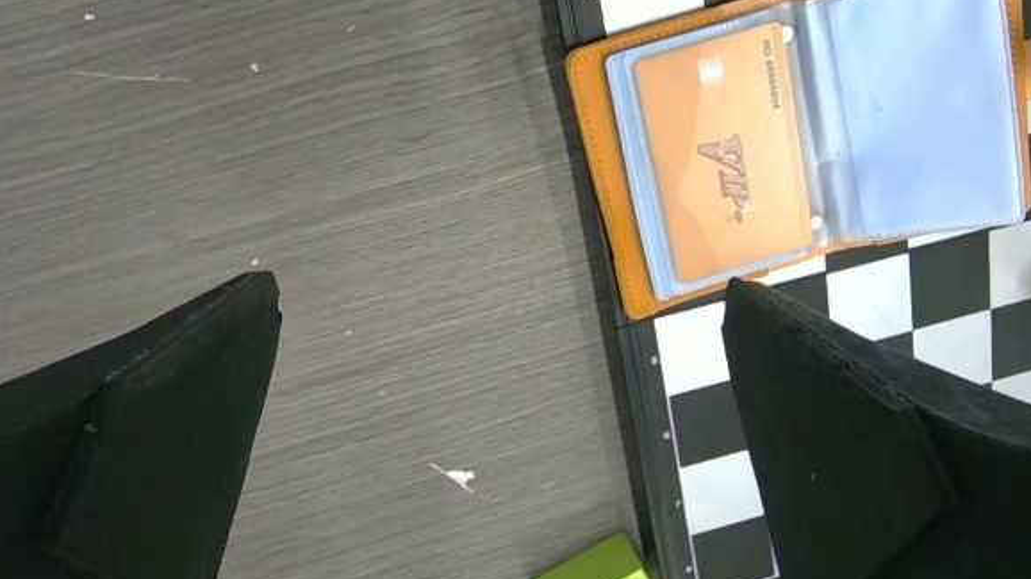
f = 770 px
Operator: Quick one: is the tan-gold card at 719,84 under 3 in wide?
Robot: yes
